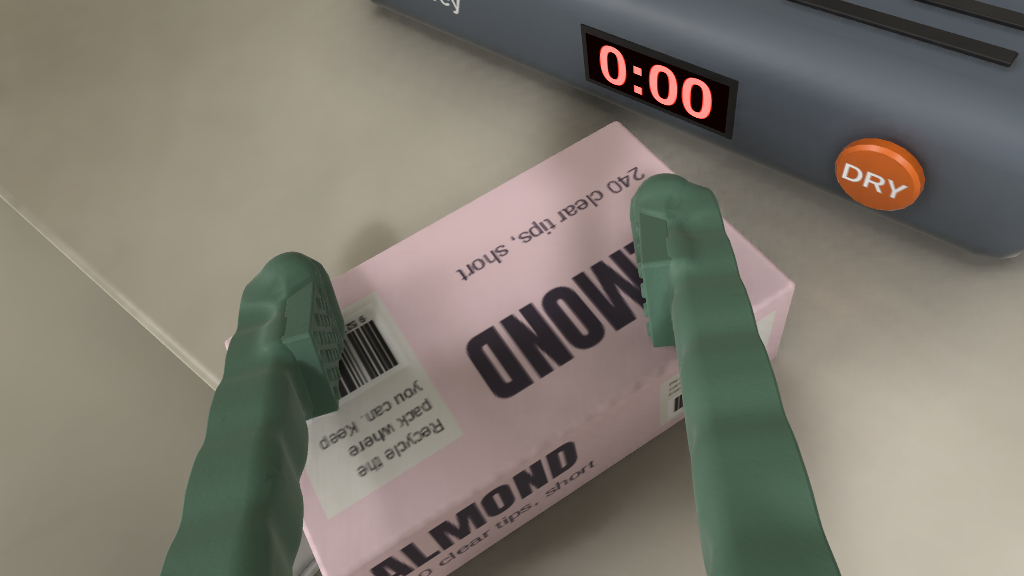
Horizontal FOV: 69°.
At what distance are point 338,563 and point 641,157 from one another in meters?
0.123

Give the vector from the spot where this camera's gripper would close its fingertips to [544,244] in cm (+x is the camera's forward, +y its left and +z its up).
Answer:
(1.3, -1.5, 0.6)

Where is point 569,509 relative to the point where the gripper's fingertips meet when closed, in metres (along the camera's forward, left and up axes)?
(0.010, -0.021, -0.060)

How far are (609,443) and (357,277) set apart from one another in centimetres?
7.5

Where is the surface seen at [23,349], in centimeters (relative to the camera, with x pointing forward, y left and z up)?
(59.9, 39.1, -4.9)

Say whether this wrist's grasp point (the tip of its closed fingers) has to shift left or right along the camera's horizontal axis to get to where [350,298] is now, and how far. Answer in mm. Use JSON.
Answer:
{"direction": "left", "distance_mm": 34}

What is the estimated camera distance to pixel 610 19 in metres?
0.222

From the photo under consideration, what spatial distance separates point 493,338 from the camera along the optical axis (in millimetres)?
173

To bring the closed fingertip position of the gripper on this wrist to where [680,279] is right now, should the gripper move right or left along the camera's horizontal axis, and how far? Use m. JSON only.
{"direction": "right", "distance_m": 0.036}

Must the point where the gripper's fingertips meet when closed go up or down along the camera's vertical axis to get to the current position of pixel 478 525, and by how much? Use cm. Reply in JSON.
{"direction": "down", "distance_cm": 5.8}

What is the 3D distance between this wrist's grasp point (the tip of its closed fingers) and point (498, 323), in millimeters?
14

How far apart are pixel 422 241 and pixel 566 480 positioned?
70 mm

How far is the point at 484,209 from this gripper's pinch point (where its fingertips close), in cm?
2.7

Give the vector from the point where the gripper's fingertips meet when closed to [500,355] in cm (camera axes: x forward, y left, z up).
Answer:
(-0.3, -0.4, -2.1)

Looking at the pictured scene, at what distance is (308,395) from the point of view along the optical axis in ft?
0.466

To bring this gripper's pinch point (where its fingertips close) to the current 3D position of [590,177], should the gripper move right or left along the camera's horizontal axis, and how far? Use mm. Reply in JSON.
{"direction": "right", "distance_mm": 27}

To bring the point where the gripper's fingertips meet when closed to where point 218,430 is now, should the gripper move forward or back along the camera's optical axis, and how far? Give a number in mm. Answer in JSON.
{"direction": "back", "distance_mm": 57}

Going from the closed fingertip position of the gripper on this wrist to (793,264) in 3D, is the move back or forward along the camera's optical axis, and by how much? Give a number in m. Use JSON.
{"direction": "forward", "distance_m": 0.039}

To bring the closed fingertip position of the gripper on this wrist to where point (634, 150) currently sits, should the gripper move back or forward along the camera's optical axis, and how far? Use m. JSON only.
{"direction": "forward", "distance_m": 0.026}

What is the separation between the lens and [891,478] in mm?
175
